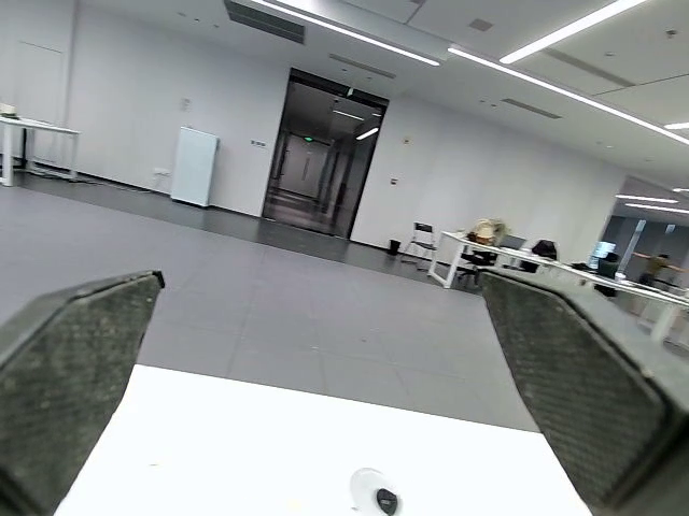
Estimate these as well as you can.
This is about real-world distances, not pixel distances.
- Tell me how far it is between the spot at pixel (420, 457) and the spot at pixel (512, 316). Reply in plain English.
- Best guess: 37.2 centimetres.
- how far is it the spot at pixel (66, 330) to the spot at pixel (113, 334)
Reply in plain English.
- That's roughly 1.5 centimetres.
- Distance of the spot at pixel (512, 316) from the lens? Reply in plain English.
- 7.9 centimetres.
- Of the spot at pixel (495, 319) and the spot at pixel (66, 330), which lies nearer to the camera? Reply in plain English.
- The spot at pixel (66, 330) is closer.
- Now determine: the spot at pixel (187, 490) or the spot at pixel (113, 334), which is farther from the camera? Reply in plain English.
- I think the spot at pixel (187, 490).
